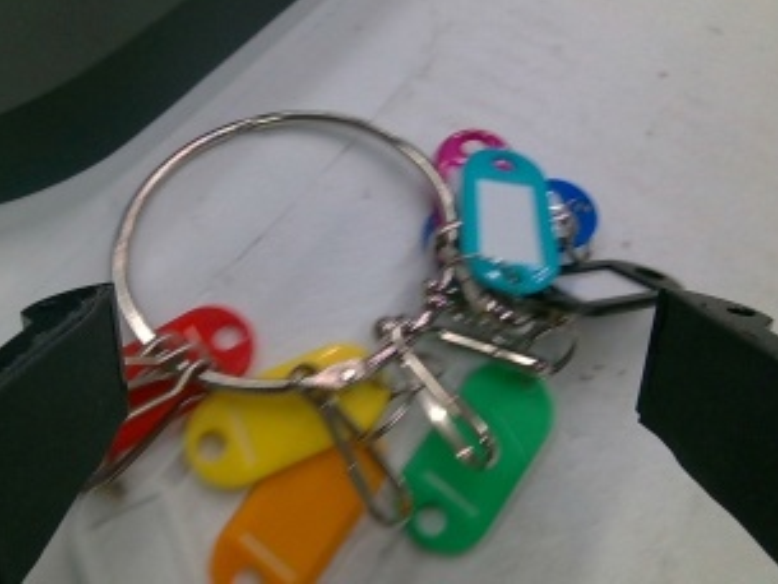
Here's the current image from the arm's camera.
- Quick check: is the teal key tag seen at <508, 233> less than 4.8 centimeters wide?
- yes
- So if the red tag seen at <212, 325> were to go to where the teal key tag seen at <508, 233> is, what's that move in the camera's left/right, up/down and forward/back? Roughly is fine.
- right 7 centimeters, up 2 centimeters and back 1 centimeter
